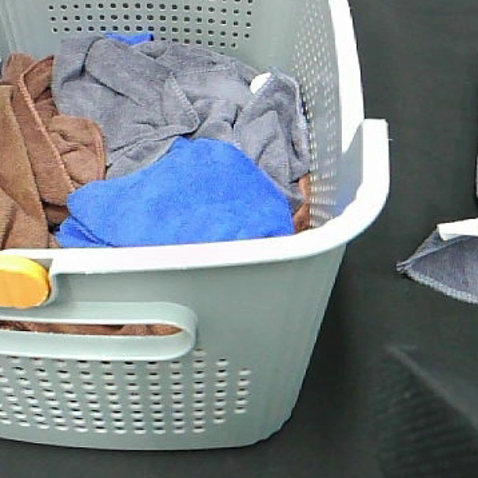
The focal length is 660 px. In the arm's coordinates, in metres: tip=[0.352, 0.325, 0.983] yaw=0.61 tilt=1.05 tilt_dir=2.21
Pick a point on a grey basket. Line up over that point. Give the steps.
Grey basket: at (190, 325)
Where the gripper would land: below the picture
Gap right in the picture ≈ 0.005 m
Gap up in the picture ≈ 0.081 m
Picture right, in the arm's axes = (cos(yaw), sin(yaw)) = (cos(0.61), sin(0.61)) = (0.820, 0.573)
Picture up, in the arm's axes = (-sin(yaw), cos(yaw)) = (-0.573, 0.820)
Move = gap right × picture right + gap up × picture up = 0.005 × (0.820, 0.573) + 0.081 × (-0.573, 0.820) = (-0.042, 0.069) m
New position = tip + move = (0.352, 0.325) + (-0.042, 0.069) = (0.310, 0.394) m
Length of the move = √((-0.042)² + 0.069²) = 0.081 m
Lined up before the move (within 0.02 m)? 0.081 ≥ 0.02, so no
